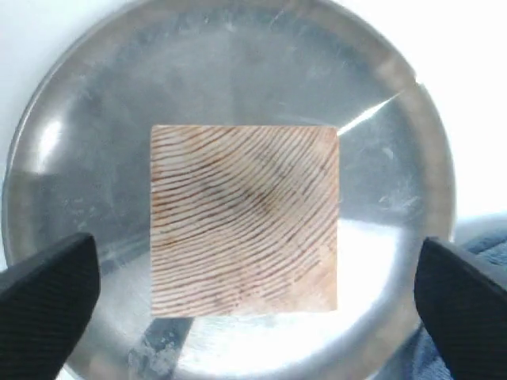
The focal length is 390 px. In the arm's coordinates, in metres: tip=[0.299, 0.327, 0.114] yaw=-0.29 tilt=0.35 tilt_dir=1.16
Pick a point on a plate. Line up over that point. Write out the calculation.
Plate: at (238, 63)
Where the gripper would land: (243, 227)
Gap right in the image ≈ -0.004 m
Gap up in the image ≈ 0.099 m
Image right, in the arm's axes = (cos(yaw), sin(yaw)) = (cos(-0.29), sin(-0.29)) = (0.958, -0.286)
Image up, in the arm's axes = (-sin(yaw), cos(yaw)) = (0.286, 0.958)
Move = gap right · image right + gap up · image up = -0.004 · (0.958, -0.286) + 0.099 · (0.286, 0.958) = (0.024, 0.096) m
Target = tip + move = (0.299, 0.327) + (0.024, 0.096) = (0.323, 0.423) m
Distance to move = √(0.024² + 0.096²) = 0.099 m
Lined up before moving (within 0.02 m)? 0.099 ≥ 0.02, so no
